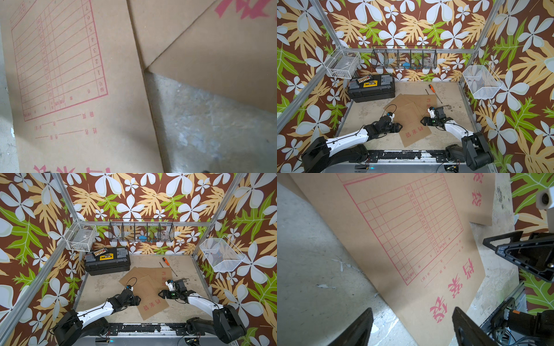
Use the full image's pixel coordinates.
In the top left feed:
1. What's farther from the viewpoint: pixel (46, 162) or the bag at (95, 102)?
Pixel (46, 162).
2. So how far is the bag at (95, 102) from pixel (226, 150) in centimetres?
11.0 centimeters.
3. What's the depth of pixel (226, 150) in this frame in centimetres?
10.3 centimeters.
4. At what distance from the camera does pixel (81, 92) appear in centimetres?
15.7 centimeters.
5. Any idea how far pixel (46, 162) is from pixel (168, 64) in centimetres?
19.4 centimeters.
